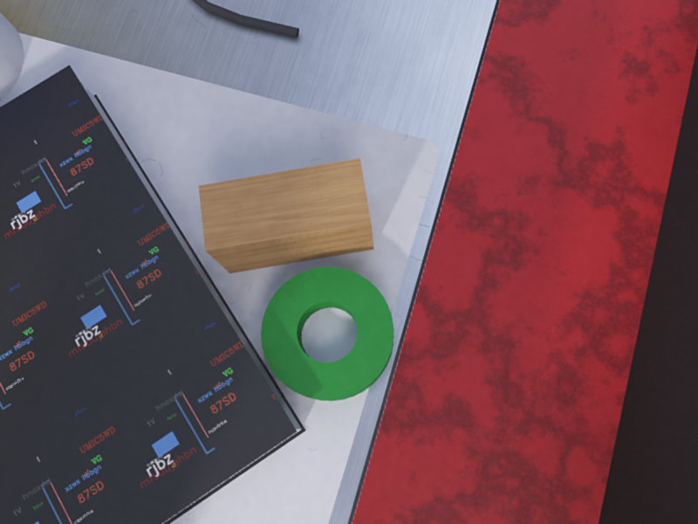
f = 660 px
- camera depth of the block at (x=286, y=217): 0.33 m.
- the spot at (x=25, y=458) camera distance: 0.33 m.
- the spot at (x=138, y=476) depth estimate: 0.32 m.
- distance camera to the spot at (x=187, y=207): 0.39 m.
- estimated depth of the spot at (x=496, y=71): 1.15 m.
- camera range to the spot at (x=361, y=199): 0.33 m.
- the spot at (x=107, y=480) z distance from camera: 0.32 m.
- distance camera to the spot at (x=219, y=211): 0.33 m.
